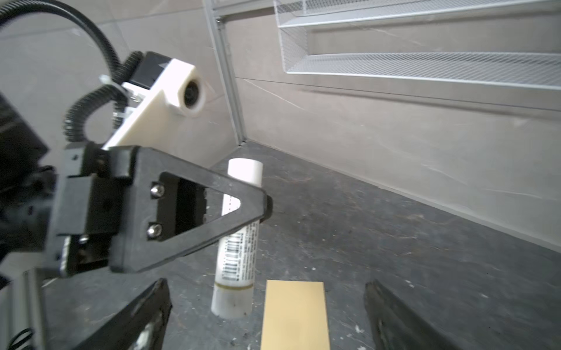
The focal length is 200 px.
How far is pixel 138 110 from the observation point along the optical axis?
137 millimetres

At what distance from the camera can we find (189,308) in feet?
1.24

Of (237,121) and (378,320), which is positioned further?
(237,121)

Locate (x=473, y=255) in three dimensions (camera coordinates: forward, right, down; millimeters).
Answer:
(379, 397, 145)

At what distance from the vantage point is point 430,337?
60mm

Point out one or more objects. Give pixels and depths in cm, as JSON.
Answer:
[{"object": "white tube", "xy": [244, 173], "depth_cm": 12.8}, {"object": "barcode", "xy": [234, 262], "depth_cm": 11.8}]

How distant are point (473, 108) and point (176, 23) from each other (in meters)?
0.76

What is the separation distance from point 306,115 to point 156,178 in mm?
568

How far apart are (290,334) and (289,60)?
511mm

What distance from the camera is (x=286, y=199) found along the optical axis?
0.55 meters

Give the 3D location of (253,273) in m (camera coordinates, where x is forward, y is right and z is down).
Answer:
(0.124, -0.009, 0.059)

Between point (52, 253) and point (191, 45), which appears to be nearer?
point (52, 253)

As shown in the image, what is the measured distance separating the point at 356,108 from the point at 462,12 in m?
0.23

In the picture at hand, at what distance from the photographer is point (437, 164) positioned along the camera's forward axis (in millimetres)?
450

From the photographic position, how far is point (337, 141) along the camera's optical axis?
1.933 ft

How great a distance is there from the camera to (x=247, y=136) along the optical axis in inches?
34.52

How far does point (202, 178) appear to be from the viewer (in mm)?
117

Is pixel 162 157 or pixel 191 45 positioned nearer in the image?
pixel 162 157
